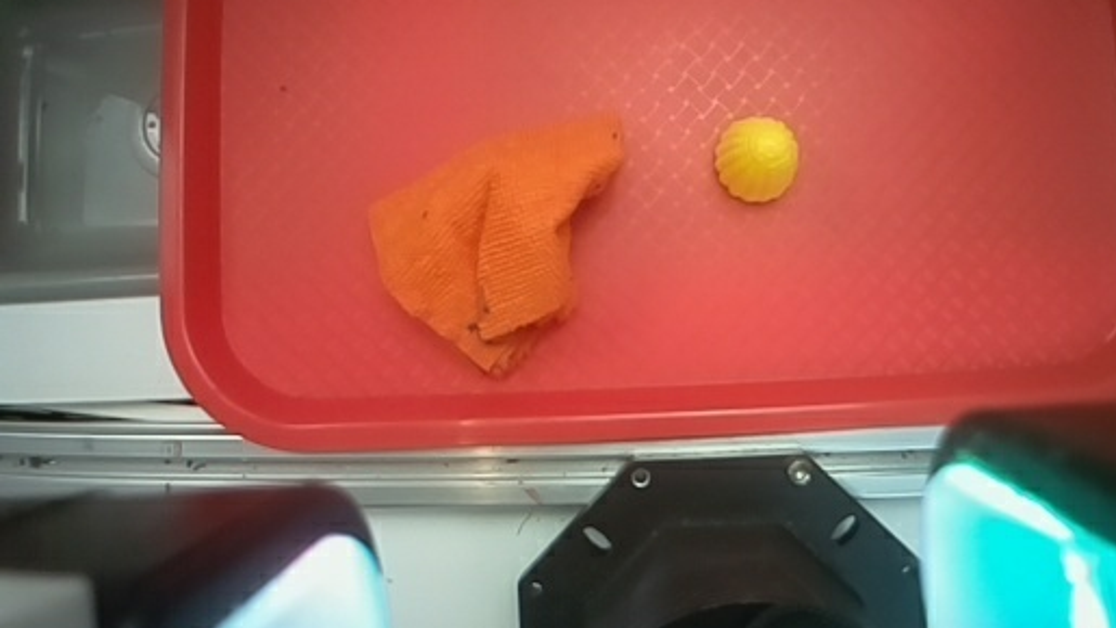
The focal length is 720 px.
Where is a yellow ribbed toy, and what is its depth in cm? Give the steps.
Pixel: (759, 152)
Opposite edges: (757, 118), (757, 202)
Span in the image = 202 - 118 = 84 px
Physical span: about 3.3 cm
Distance from the camera = focal length * physical span / span in the image = 720 * 3.3 / 84 = 28.3 cm
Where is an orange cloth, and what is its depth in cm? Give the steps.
Pixel: (473, 239)
Opposite edges: (470, 148), (566, 313)
Span in the image = sqrt((566 - 470)^2 + (313 - 148)^2) = 191 px
Physical span: about 7.4 cm
Distance from the camera = focal length * physical span / span in the image = 720 * 7.4 / 191 = 27.9 cm
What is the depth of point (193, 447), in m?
0.30
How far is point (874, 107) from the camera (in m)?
0.30
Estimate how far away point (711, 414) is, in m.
0.28
